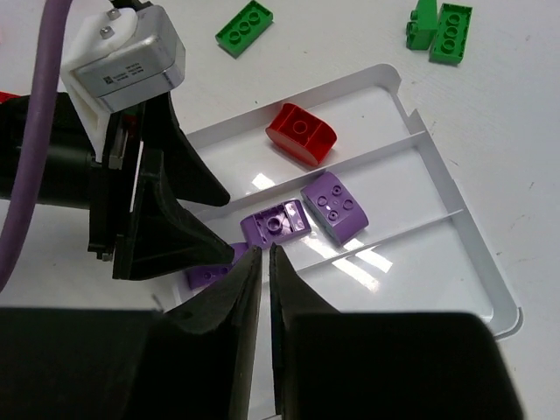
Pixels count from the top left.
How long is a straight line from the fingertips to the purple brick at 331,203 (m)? Roughly 0.168 meters.
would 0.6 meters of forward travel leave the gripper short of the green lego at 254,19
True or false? false
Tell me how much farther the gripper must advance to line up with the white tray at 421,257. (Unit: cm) About 9.4 centimeters along the axis.
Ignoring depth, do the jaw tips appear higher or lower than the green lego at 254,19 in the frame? In the frame, the jaw tips appear lower than the green lego at 254,19.
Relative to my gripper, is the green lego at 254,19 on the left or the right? Looks like left.
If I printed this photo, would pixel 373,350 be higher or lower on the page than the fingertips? Pixel 373,350 is lower in the photo.
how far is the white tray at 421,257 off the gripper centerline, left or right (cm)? Something like 14.0 centimeters right.
